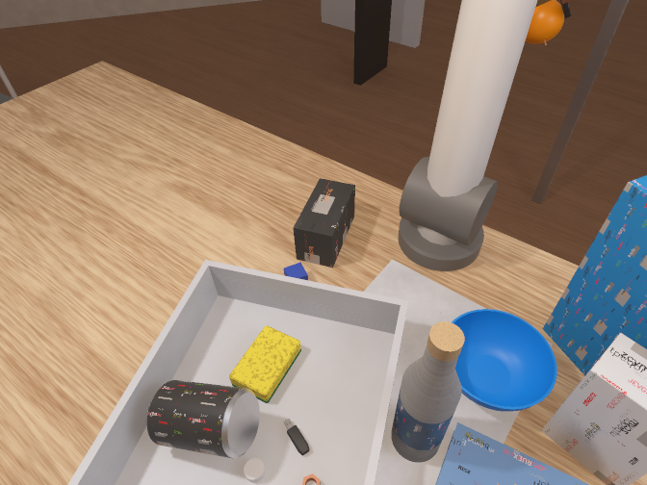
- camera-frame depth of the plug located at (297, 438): 55.2 cm.
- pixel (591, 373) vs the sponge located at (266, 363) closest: Pixel (591, 373).
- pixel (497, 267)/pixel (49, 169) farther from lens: Pixel (49, 169).
